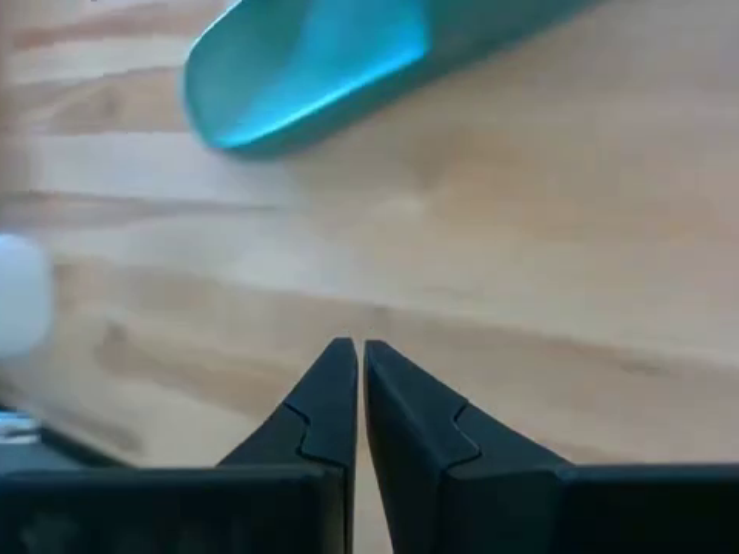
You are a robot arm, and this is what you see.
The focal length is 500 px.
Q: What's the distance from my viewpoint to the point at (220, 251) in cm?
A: 28.0cm
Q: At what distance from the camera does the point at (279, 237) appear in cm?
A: 26.4cm
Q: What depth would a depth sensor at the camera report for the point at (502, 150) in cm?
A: 21.8cm
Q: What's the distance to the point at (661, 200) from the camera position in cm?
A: 19.5cm
